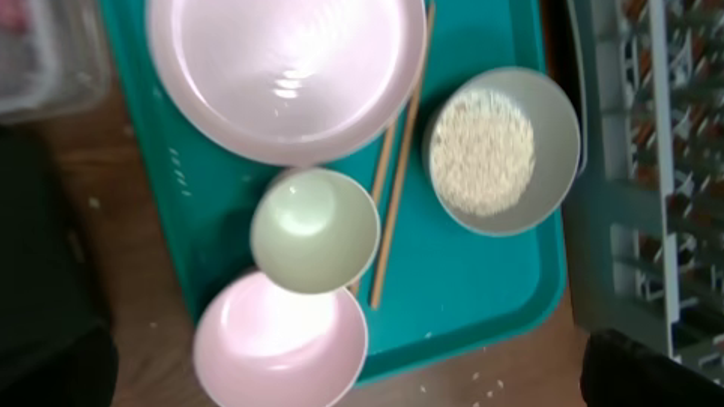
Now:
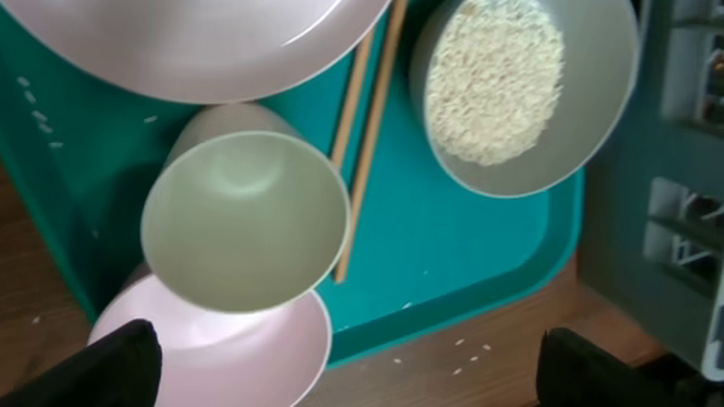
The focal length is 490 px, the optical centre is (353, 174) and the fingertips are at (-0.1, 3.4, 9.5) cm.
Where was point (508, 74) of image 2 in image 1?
[492, 150]
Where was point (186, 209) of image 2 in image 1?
[271, 232]
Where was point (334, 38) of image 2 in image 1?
[370, 122]
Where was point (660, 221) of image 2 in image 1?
[621, 260]
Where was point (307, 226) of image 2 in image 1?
[351, 242]
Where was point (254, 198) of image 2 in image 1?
[316, 230]
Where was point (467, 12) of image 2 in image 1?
[460, 108]
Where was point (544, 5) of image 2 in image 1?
[514, 103]
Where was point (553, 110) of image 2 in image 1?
[529, 176]
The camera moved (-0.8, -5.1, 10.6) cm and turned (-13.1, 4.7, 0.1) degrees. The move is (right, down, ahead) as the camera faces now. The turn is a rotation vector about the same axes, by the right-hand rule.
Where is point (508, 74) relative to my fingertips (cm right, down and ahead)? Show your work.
In image 1: (492, 150)
Lens distortion: small
Corrected for the turn = (492, 150) rotated by (13.1, -4.7, -0.1) degrees = (454, 36)
Shift in x = 454 - 508 = -54 px
Pixels from centre = 454 - 353 = 101 px
Depth = (focal length × move right - pixels from centre × move ahead) / shift = (490 × (-0.8) - 101 × 10.6) / (-54) = (-392 - 1070.6) / (-54) = -1462.6 / (-54) = 27.1 cm
Right of the camera = (x - centre x) × depth / focal length = (508 - 353) × 27.1 / 490 = 8.6 cm
Down from the camera = (y - centre y) × depth / focal length = (74 - 174) × 27.1 / 490 = -5.5 cm
From the fingertips = (right, down, depth) - fingertips = (8.6, -5.5, 27.1) - (-0.1, 3.4, 9.5) = (8.7, -8.9, 17.6) cm
Would the fingertips close on that exact spot? no
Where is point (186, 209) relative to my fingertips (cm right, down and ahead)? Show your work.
In image 1: (271, 232)
Lens distortion: small
Corrected for the turn = (271, 232) rotated by (13.1, -4.7, -0.1) degrees = (229, 120)
Shift in y = 120 - 209 = -89 px
Pixels from centre = 120 - 174 = -54 px
Depth = (focal length × move down - pixels from centre × move ahead) / shift = (490 × (-5.1) - (-54) × 10.6) / (-89) = (-2499 - (-572.4)) / (-89) = -1926.6 / (-89) = 21.6 cm
Right of the camera = (x - centre x) × depth / focal length = (186 - 353) × 21.6 / 490 = -7.4 cm
Down from the camera = (y - centre y) × depth / focal length = (209 - 174) × 21.6 / 490 = 1.5 cm
From the fingertips = (right, down, depth) - fingertips = (-7.4, 1.5, 21.6) - (-0.1, 3.4, 9.5) = (-7.3, -1.9, 12.1) cm
Would the fingertips close on that exact spot? no
